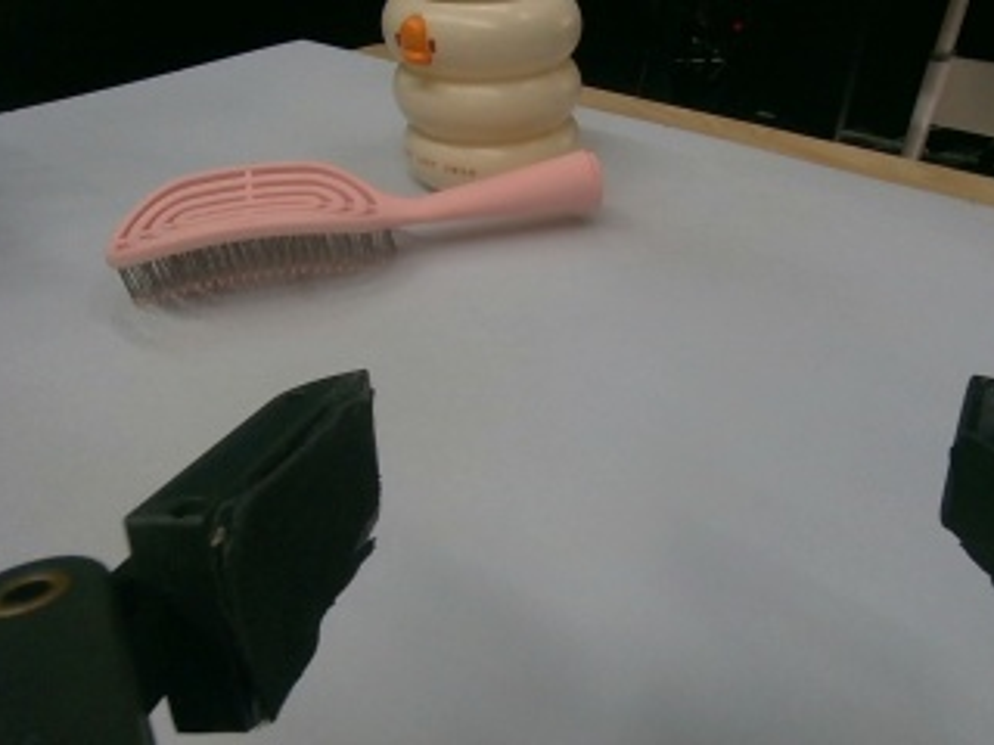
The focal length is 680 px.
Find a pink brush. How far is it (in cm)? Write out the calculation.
Location: (262, 225)
Opposite edges: (111, 248), (599, 168)
Span in the image = √((599 − 111)² + (248 − 168)²) = 495 px
Physical span ≈ 21.7 cm
Depth = focal length × physical span / span in the image = 680 × 21.7 / 495 = 29.8 cm
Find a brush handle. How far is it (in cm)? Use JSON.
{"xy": [554, 187], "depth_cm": 33.4}
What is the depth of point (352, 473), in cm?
8.1
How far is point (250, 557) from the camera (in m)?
0.062
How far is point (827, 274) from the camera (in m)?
0.320
